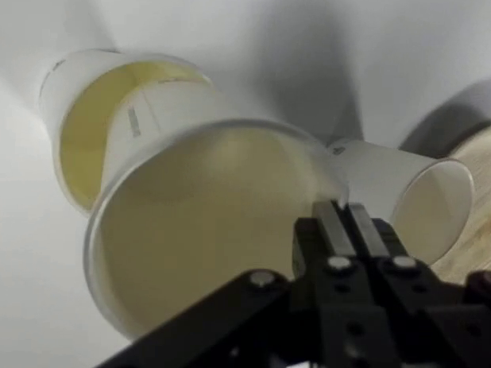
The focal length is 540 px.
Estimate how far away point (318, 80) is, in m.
0.376
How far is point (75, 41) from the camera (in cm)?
28.5
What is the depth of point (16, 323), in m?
0.322
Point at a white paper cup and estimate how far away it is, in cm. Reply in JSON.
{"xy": [384, 176], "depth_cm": 34.2}
